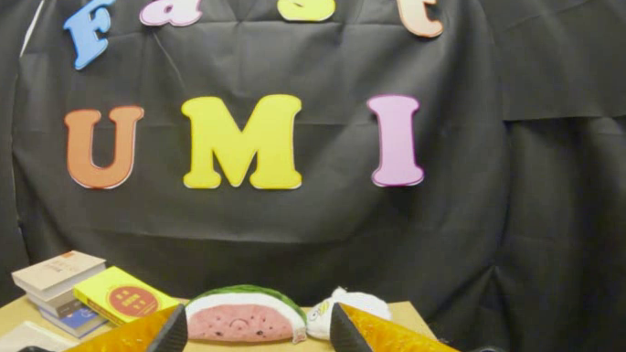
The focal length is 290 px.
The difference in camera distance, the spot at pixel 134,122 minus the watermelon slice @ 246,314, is 280 mm.
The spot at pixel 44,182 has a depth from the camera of 752 mm.
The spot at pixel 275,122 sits 870 mm from the camera.
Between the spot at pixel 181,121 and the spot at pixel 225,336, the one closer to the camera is the spot at pixel 225,336.
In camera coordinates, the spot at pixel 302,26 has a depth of 857 mm.
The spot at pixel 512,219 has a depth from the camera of 832 mm.
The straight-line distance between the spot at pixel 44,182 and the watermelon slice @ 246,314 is 932 mm.
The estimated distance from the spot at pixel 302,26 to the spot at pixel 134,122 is 668 mm.
